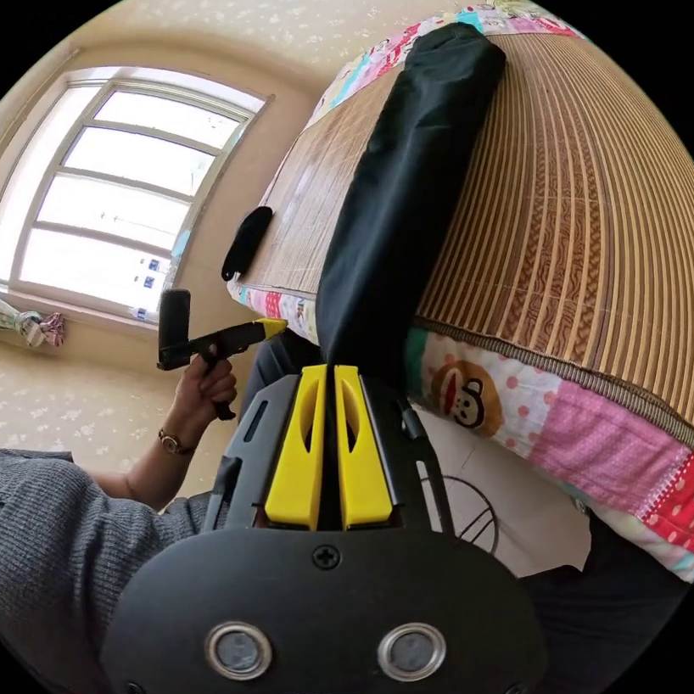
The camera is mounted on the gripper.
Query: Find the depth of the spot at pixel column 377, row 547. Use centimeters. Number only.
Result: 4.2
Query: The spot at pixel column 279, row 396 and the spot at pixel column 462, row 188: which of them is farther from the lens?
Result: spot at pixel column 462, row 188
Query: How far does the spot at pixel column 167, row 209 sit from the spot at pixel column 216, row 563 (centimeters)? Number only.
Result: 176.1
Query: Straight-line distance, the spot at pixel column 210, row 362 to the spot at pixel column 279, row 396 (centimeters)? Number only.
Result: 24.3
Query: Find how much deeper the spot at pixel column 167, row 209 is than the spot at pixel column 216, row 563 in this image. Use centimeters. Number only.
Result: 105.3
Query: Which one is farther, camera-wise: the spot at pixel column 121, row 422 or the spot at pixel column 210, row 362?
Result: spot at pixel column 121, row 422
